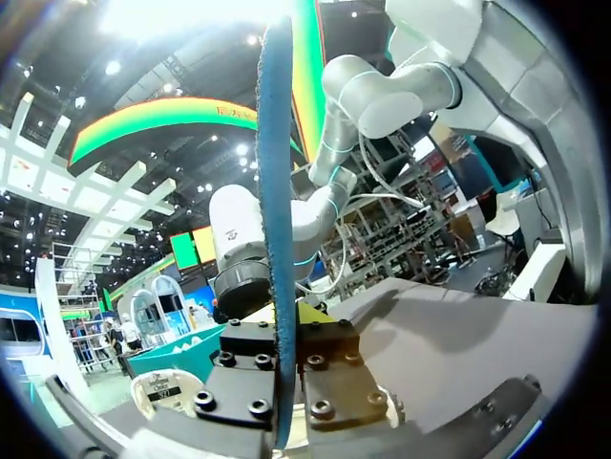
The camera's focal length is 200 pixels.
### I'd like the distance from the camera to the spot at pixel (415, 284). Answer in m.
0.562 m, roughly.

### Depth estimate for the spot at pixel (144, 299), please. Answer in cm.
It's about 425.8 cm away.

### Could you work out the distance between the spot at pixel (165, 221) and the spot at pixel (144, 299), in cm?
I'd say 339.9 cm.

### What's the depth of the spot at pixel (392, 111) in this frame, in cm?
Close to 29.5 cm.

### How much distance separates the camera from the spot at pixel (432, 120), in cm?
Roughly 494.4 cm from the viewpoint.

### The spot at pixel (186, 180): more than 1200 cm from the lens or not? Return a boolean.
false

